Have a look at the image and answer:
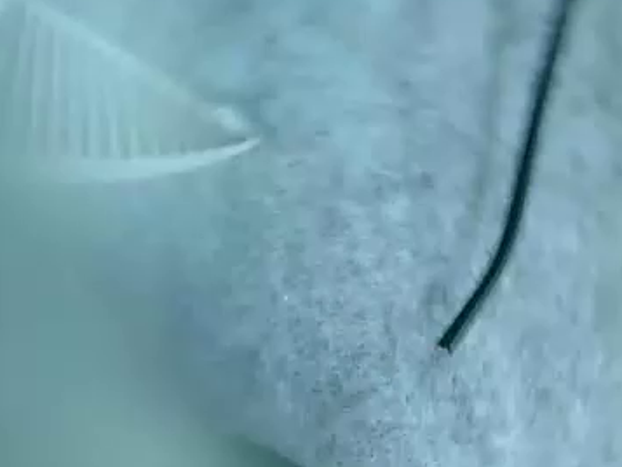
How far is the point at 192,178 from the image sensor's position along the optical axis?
19.5 centimetres

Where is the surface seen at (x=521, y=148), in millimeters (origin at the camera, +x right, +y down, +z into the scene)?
(61, -24, 235)

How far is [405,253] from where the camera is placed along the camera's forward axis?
22.4 cm

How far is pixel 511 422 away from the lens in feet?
0.79

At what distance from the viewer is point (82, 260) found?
18.4 cm

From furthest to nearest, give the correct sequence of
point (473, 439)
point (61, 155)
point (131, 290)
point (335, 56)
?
point (473, 439), point (335, 56), point (131, 290), point (61, 155)

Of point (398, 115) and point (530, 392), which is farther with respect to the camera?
point (530, 392)

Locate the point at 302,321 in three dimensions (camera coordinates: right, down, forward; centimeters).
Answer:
(-0.2, 2.4, 21.3)

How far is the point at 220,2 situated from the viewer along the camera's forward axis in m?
0.20

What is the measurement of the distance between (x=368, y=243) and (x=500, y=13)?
7.4 centimetres

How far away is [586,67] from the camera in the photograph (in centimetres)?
24.1

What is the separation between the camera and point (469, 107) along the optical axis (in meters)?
0.23

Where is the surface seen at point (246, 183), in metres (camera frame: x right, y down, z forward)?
(-0.017, -0.013, 0.205)

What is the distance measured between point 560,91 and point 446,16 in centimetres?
4.2

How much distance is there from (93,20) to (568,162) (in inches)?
5.57

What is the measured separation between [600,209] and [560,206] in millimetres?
14

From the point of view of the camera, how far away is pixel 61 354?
0.18 meters

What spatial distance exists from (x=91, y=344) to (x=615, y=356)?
0.16 m

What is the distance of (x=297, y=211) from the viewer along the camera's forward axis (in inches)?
8.30

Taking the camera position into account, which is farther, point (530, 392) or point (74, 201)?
point (530, 392)

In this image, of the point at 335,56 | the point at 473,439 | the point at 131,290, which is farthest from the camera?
the point at 473,439

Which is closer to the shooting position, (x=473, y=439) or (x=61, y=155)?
(x=61, y=155)

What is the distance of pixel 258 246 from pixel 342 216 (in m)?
0.03
